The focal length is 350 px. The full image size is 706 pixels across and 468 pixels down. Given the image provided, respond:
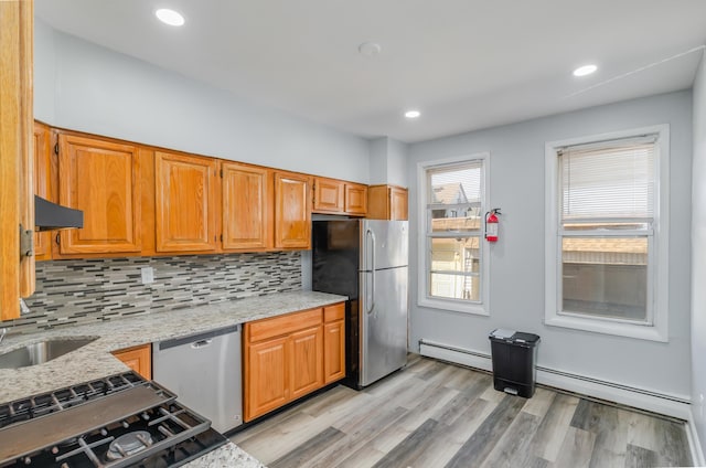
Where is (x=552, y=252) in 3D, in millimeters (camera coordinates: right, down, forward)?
(1969, 180, 3469)

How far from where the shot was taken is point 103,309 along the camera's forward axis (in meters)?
2.45

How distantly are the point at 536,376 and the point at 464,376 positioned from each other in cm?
69

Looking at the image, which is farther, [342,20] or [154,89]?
[154,89]

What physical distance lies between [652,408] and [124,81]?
4796mm

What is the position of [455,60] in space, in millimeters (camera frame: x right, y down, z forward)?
(691, -1177, 2375)

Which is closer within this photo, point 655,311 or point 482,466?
point 482,466

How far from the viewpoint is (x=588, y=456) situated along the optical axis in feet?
7.91

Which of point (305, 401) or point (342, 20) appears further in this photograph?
point (305, 401)

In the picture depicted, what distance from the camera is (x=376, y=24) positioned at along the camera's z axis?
1.98 meters

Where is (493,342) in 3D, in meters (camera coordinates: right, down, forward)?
(1.39, 1.08, 3.48)

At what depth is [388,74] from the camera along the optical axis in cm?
259

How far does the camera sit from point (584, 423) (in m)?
2.82

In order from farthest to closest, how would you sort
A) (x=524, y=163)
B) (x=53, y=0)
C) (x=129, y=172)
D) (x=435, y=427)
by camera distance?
(x=524, y=163) > (x=435, y=427) > (x=129, y=172) > (x=53, y=0)

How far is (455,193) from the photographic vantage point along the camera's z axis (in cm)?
423

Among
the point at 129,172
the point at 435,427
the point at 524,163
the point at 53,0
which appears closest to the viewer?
the point at 53,0

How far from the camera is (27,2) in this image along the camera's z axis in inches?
20.7

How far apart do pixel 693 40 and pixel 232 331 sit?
3531mm

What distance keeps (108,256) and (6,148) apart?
2.06m

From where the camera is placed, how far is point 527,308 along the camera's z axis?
11.8ft

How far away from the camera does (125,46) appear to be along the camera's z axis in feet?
7.38

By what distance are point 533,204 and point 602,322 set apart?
1258 millimetres

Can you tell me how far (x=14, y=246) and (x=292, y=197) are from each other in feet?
9.57
